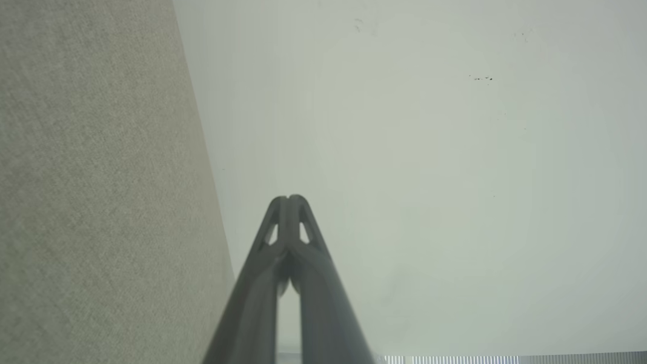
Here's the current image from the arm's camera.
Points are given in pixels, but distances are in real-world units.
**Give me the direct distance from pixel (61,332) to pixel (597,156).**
99.5 cm

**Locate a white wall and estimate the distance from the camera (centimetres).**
(431,157), 70.2 cm

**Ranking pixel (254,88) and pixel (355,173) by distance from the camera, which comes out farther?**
Pixel (355,173)

